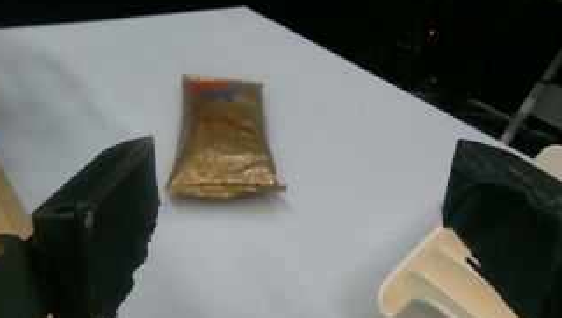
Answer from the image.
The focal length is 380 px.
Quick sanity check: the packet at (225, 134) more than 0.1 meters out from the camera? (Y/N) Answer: Y
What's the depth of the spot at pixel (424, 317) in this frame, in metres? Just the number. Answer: 0.18
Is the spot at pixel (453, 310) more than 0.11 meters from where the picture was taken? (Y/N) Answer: Y
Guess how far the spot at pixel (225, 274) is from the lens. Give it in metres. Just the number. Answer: 0.27
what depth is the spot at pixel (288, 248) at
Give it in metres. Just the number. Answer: 0.30
